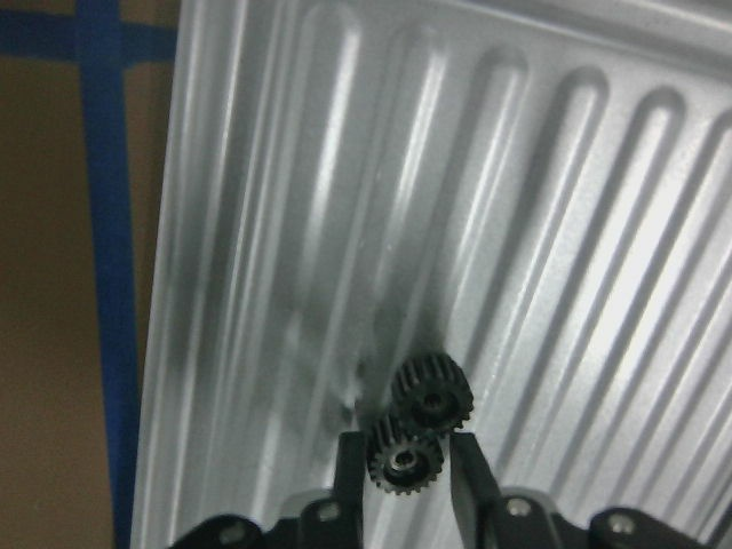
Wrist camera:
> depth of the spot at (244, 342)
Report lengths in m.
0.14
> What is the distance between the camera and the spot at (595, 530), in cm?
10
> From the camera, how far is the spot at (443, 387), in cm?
14
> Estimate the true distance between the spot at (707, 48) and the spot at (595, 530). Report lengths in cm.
11
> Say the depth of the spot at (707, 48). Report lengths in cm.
12
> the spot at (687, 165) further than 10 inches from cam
no
